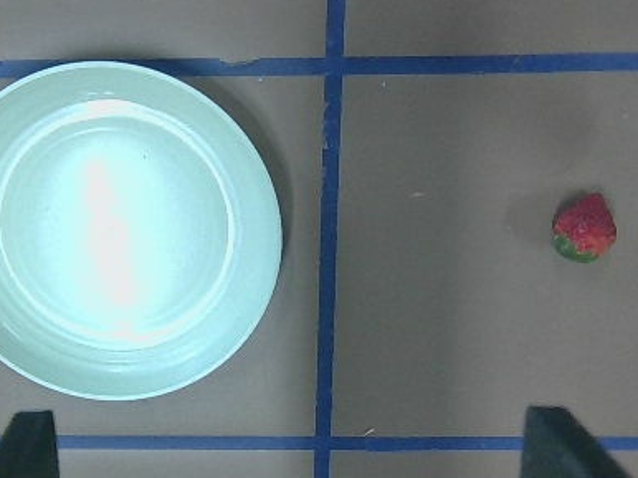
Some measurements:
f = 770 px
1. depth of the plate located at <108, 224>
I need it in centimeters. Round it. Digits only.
45
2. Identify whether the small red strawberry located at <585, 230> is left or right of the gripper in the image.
right
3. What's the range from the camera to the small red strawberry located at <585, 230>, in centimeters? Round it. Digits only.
42
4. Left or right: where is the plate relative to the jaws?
left
